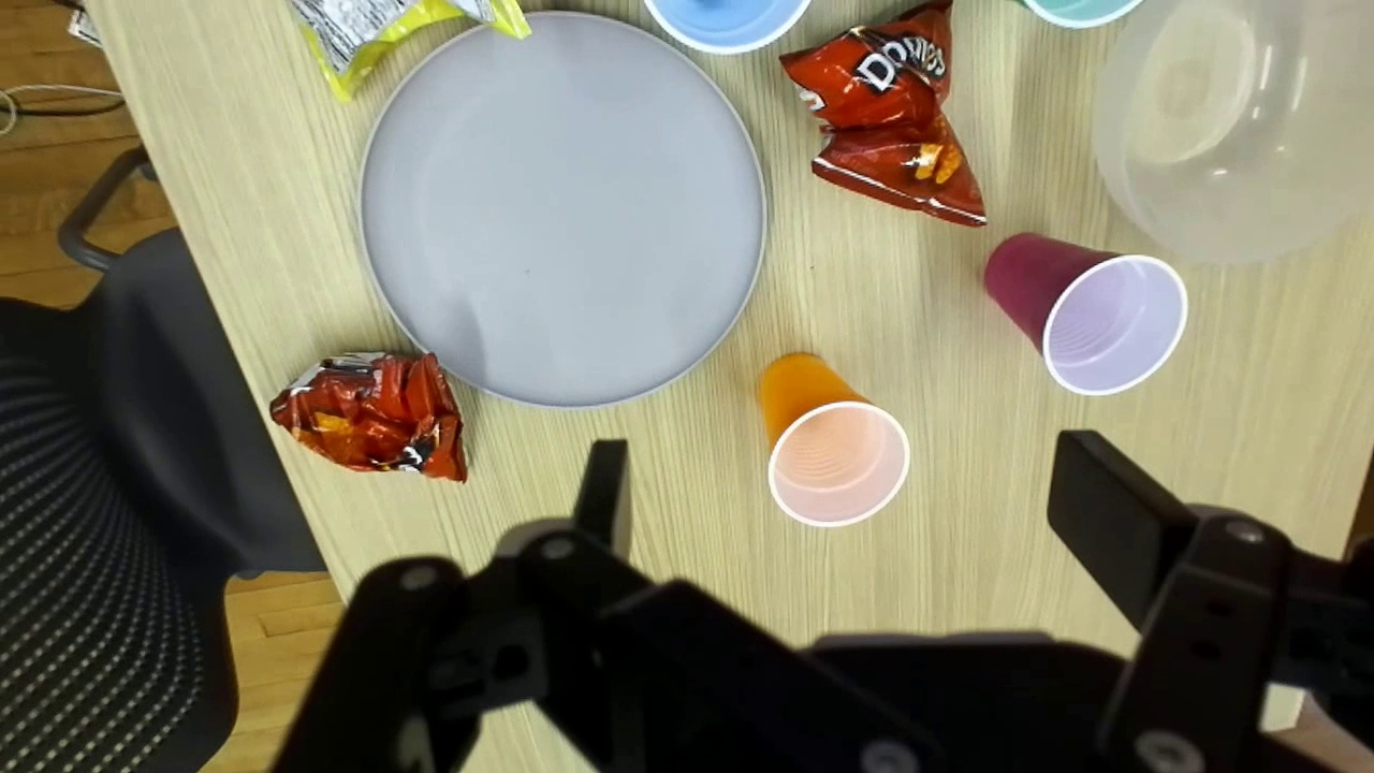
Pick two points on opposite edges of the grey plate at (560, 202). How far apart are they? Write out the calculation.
Actual size ~ 26.8 cm
Edges: (370, 262), (757, 159)
Size in the image = sqrt((757 - 370)**2 + (262 - 159)**2) = 400 px
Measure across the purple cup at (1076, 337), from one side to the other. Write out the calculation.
Actual size ~ 8.9 cm
Edges: (1067, 388), (1094, 250)
Size in the image = sqrt((1094 - 1067)**2 + (388 - 250)**2) = 141 px
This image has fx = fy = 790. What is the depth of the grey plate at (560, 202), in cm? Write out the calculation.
Depth = focal length * actual size / size in the image = 790 * 26.8 / 400 = 52.9 cm
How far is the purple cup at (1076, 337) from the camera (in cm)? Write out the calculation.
Depth = focal length * actual size / size in the image = 790 * 8.9 / 141 = 49.9 cm
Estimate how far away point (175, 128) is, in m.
0.49
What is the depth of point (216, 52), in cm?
47.3
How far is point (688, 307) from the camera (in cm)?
56.7
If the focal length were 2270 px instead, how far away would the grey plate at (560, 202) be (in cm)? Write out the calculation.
Depth = focal length * actual size / size in the image = 2270 * 26.8 / 400 = 152.1 cm
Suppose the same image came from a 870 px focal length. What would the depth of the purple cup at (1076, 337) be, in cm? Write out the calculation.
Depth = focal length * actual size / size in the image = 870 * 8.9 / 141 = 54.9 cm
